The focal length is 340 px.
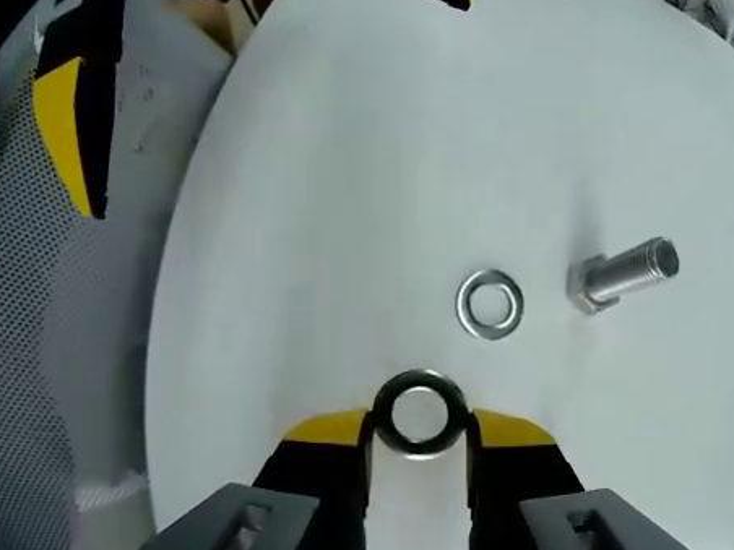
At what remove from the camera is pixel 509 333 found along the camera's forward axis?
0.525 ft

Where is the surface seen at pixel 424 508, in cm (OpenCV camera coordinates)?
(2.6, 12.1, 14.6)

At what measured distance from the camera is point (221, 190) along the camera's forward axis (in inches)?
7.48

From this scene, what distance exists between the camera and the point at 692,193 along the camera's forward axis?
0.165 meters

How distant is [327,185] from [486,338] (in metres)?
0.116

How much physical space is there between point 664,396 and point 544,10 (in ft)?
1.061

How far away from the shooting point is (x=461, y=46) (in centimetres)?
20.0

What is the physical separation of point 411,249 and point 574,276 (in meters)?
0.089

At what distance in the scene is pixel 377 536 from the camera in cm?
14.5

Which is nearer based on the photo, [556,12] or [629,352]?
[629,352]

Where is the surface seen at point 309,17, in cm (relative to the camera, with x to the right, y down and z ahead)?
(-5.3, -20.6, 21.9)

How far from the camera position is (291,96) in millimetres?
200

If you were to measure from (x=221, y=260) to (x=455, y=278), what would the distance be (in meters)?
0.127

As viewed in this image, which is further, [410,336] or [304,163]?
[304,163]

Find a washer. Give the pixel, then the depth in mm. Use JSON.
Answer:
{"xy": [418, 416], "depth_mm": 157}

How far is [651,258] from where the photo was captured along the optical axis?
0.099 meters

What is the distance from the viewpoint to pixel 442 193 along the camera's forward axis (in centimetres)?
17.8
